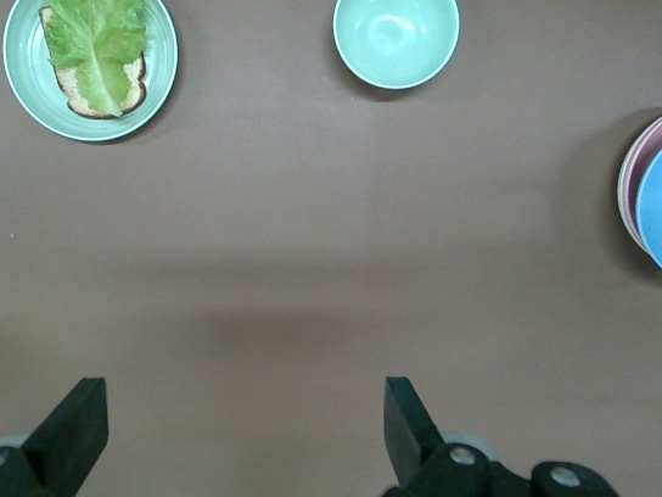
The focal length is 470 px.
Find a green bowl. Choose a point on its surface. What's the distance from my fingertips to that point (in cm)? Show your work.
Where the fingertips would meet: at (246, 388), depth ≈ 16.4 cm
Green bowl: at (396, 22), depth ≈ 54.7 cm
Ahead = object depth - fingertip depth = 54.7 - 16.4 = 38.3 cm
Right of the fingertips ≈ 15.0 cm
Down from the fingertips ≈ -28.0 cm
Total distance = √(ahead² + right² + down²) = √(38.3² + 15.0² + (-28.0)²) = 49.8 cm
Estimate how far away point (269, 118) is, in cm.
56.4
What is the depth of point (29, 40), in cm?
54.7
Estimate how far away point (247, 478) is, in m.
0.60
